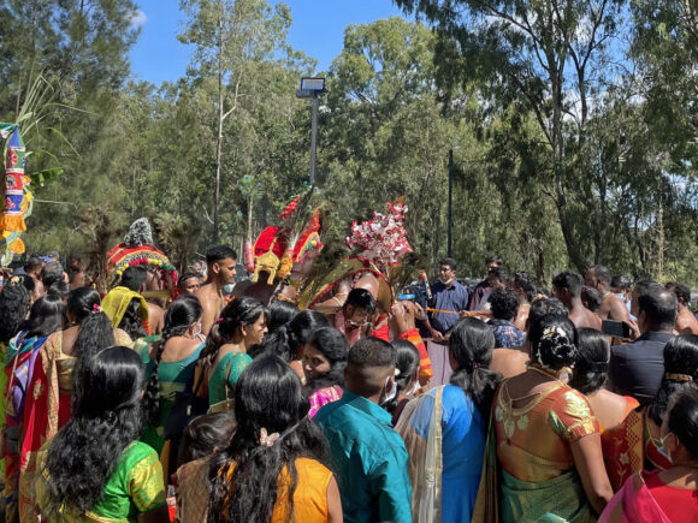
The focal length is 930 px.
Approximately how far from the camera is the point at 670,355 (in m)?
3.96

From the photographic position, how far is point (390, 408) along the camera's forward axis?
4.98 m

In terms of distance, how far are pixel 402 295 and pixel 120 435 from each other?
21.0 ft

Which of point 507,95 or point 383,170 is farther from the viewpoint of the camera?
point 383,170

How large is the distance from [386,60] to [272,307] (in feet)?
147

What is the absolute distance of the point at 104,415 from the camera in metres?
3.24

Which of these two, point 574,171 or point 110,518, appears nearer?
point 110,518

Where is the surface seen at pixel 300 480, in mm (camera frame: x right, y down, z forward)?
(-149, 674, 2895)

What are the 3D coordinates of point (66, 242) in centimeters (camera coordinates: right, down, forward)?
(-1012, -71, 3363)

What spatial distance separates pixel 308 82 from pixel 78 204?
1369 cm

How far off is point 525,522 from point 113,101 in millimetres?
33721

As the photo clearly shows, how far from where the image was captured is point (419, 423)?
165 inches

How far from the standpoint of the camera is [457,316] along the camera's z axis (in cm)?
1113

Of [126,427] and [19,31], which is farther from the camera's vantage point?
[19,31]

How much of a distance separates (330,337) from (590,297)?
18.9 feet

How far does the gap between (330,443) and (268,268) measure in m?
5.44

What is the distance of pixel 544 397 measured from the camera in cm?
377

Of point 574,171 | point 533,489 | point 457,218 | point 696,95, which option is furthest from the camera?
point 457,218

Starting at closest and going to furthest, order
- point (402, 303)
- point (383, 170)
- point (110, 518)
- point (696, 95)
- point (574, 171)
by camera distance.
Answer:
point (110, 518) → point (402, 303) → point (696, 95) → point (574, 171) → point (383, 170)

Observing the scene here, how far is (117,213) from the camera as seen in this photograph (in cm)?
3115

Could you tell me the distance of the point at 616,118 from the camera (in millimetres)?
26328

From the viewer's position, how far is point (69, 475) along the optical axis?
3.14m

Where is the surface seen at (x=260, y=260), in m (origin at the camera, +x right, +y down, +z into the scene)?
(-0.83, -0.01, 8.80)
